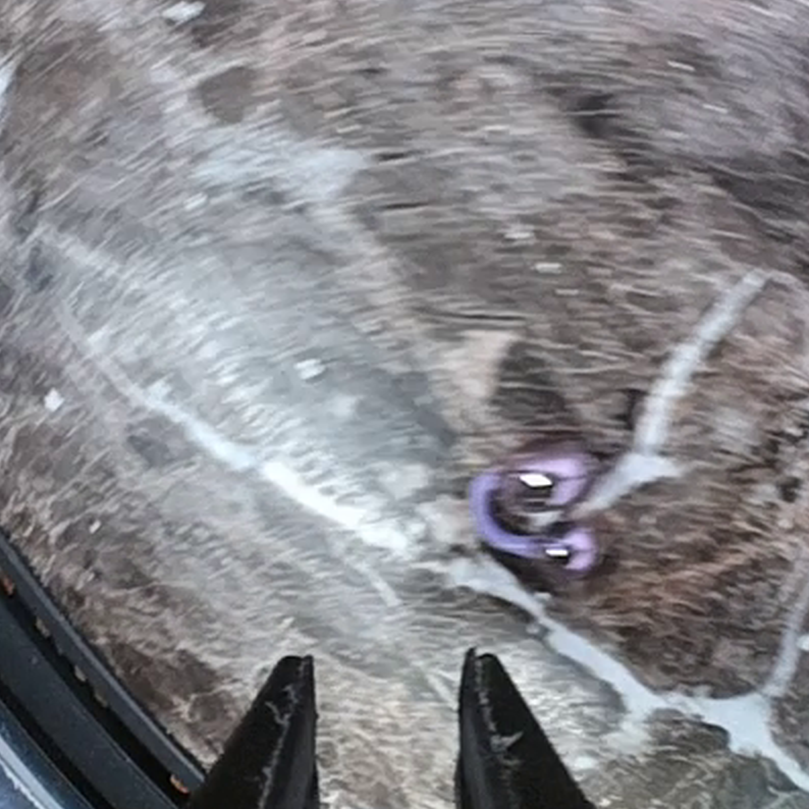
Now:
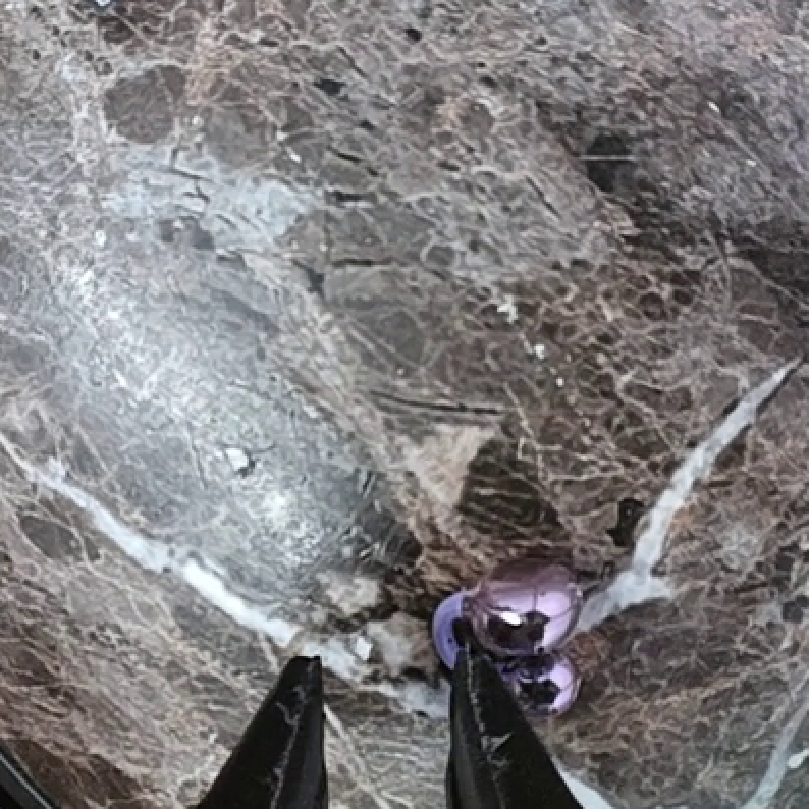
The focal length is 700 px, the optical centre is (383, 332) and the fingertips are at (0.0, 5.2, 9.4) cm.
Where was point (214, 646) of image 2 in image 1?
[289, 535]
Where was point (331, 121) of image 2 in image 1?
[371, 100]
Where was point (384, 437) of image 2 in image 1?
[426, 343]
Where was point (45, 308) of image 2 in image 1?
[147, 262]
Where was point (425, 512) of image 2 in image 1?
[461, 404]
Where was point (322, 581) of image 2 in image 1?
[379, 470]
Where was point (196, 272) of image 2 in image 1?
[270, 223]
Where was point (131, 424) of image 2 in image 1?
[219, 349]
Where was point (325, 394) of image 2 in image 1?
[377, 311]
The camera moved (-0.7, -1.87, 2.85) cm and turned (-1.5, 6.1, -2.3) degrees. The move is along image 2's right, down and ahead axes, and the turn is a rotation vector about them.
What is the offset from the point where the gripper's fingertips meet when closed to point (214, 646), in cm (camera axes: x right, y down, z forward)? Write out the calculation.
Match in image 1: (289, 535)
Lens distortion: too large to triangulate
Depth ~ 12.0 cm
Right of the camera ~ -3.2 cm
Down from the camera ~ 5.9 cm
From the fingertips = (right, down, depth) - fingertips = (-3.2, 5.9, 12.0) - (0.0, 5.2, 9.4) = (-3.2, 0.7, 2.6) cm
Between the fingers? no
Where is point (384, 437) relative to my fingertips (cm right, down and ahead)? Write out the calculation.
Match in image 1: (426, 343)
Lens distortion: small
Corrected for the turn = (426, 343) rotated by (1.5, -6.1, 2.3) degrees = (351, 325)
Parallax in y = 325 - 437 = -112 px
Pixels from centre = 325 - 332 = -7 px
Depth = (focal length * move down - pixels from centre * move ahead) / parallax = (700 * (-1.87) - (-7) * 2.85) / (-112) = (-1309 - (-19.95)) / (-112) = -1289.05 / (-112) = 11.5 cm
Right of the camera = (x - centre x) * depth / focal length = (384 - 383) * 11.5 / 700 = 0.0 cm
Down from the camera = (y - centre y) * depth / focal length = (437 - 332) * 11.5 / 700 = 1.7 cm
From the fingertips = (right, down, depth) - fingertips = (0.0, 1.7, 11.5) - (0.0, 5.2, 9.4) = (0.0, -3.5, 2.1) cm
Between the fingers? no
